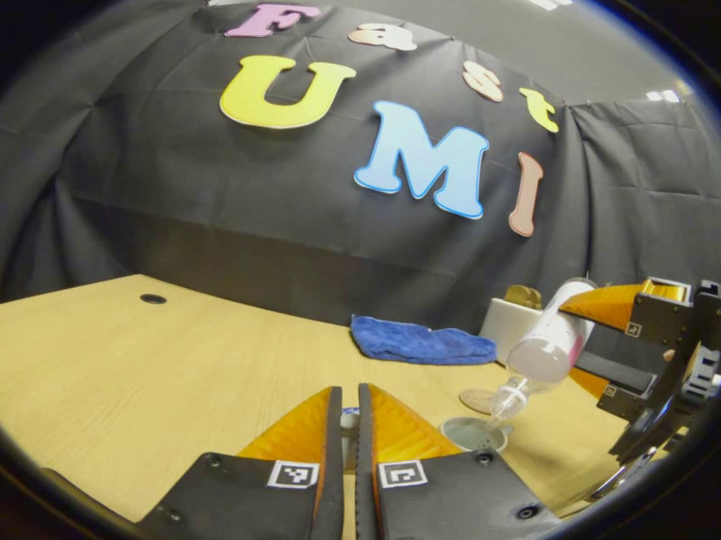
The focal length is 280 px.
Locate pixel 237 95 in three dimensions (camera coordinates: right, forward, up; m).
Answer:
(-0.326, 0.547, 0.550)

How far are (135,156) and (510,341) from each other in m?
1.137

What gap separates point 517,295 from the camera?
636mm

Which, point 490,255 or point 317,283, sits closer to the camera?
point 317,283

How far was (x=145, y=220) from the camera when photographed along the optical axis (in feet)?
1.756

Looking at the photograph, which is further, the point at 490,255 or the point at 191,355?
the point at 490,255

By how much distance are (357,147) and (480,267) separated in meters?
0.518

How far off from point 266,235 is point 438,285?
0.471 metres

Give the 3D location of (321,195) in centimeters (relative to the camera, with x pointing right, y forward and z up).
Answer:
(-9.4, 63.8, 20.9)

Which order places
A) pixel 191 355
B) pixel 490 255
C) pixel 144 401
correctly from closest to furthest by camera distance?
1. pixel 144 401
2. pixel 191 355
3. pixel 490 255

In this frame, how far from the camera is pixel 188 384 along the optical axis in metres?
0.222

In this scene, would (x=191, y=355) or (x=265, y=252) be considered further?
(x=265, y=252)

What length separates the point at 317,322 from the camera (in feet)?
2.090

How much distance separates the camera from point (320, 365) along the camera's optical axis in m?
0.389

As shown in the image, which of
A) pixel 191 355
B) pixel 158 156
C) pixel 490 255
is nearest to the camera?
pixel 191 355

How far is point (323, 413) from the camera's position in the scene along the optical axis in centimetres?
10.4

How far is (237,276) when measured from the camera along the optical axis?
0.608 meters

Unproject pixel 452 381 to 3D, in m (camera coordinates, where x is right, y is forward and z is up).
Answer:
(0.166, 0.428, -0.223)

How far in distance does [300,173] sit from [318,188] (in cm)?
6.4

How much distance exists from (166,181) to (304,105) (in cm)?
43.3

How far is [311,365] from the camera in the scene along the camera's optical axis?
38.2 centimetres

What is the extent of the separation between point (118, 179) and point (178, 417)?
756 millimetres

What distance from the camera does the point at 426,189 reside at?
0.700 m
